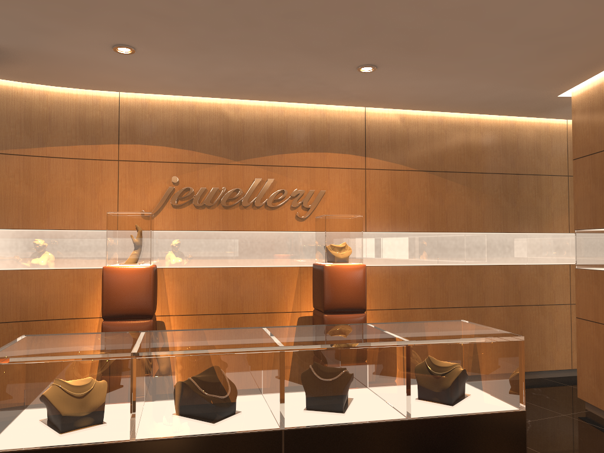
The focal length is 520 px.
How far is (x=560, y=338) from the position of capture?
6.70 m

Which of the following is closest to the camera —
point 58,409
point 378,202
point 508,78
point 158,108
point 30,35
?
point 58,409

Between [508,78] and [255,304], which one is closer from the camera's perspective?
[508,78]

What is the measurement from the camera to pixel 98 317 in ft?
18.0

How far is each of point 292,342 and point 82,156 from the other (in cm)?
399

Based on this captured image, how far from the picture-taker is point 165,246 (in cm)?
567

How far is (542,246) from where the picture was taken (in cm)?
670

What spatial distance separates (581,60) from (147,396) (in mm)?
4472

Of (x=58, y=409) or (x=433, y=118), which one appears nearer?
(x=58, y=409)

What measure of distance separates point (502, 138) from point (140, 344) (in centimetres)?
558

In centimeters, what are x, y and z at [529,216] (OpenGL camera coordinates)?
(291, 12, -667)

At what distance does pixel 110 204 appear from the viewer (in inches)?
219

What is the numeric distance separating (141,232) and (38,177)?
1.38m

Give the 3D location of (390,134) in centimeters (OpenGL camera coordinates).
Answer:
(106, 110, -629)

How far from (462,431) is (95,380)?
68.2 inches

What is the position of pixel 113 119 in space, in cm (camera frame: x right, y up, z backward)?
(-202, 114, -559)

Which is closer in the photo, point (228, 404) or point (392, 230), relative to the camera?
point (228, 404)

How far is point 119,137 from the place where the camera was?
5.60 metres

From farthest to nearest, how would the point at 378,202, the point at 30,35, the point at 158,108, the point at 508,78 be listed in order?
1. the point at 378,202
2. the point at 158,108
3. the point at 508,78
4. the point at 30,35

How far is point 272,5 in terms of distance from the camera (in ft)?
11.6

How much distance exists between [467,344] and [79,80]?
4427 mm

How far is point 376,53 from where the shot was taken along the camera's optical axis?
14.5 ft

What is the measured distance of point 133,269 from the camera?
4808 mm
